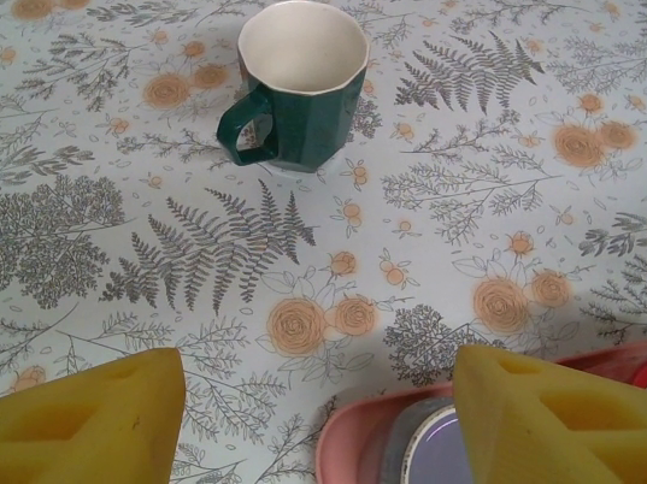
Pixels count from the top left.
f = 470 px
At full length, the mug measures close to 11.6cm.
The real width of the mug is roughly 7.6cm.
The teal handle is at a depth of 28.8cm.
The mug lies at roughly 33.2cm from the camera.
